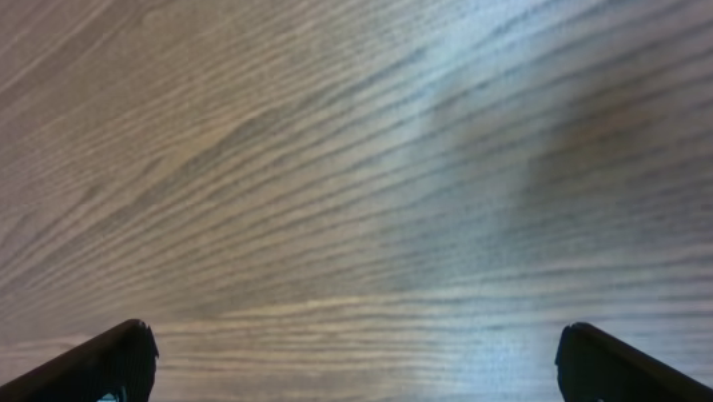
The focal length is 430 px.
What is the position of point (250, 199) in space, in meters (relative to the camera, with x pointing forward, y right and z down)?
(0.273, -0.067, -0.001)

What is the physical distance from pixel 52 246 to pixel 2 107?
121 mm

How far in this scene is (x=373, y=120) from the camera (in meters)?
0.225

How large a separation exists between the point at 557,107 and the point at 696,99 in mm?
51

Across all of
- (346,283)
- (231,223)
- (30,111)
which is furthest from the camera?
(30,111)

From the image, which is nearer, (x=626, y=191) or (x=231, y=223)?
(x=626, y=191)

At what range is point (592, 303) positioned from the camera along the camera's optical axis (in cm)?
21.2

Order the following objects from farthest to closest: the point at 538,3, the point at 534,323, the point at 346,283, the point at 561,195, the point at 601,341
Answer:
the point at 346,283 > the point at 534,323 > the point at 561,195 > the point at 538,3 > the point at 601,341

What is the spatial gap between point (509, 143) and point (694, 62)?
0.248ft

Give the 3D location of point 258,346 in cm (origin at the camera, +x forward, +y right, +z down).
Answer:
(31.3, -7.0, 10.4)

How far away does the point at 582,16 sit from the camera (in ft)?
0.574

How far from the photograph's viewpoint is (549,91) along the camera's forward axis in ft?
0.620

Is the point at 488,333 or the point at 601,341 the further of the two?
the point at 488,333

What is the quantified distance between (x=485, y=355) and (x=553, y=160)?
0.380 ft

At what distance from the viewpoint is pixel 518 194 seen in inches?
8.21

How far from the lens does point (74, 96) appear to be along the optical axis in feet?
1.001

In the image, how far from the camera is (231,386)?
340mm

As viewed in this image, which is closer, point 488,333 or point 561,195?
point 561,195

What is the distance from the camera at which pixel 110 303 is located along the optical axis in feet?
1.205

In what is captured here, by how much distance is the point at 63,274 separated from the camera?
381 millimetres

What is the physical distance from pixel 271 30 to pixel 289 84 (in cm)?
3.0

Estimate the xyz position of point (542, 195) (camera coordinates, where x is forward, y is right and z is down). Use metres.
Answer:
(0.204, 0.088, -0.003)

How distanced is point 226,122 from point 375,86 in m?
0.099
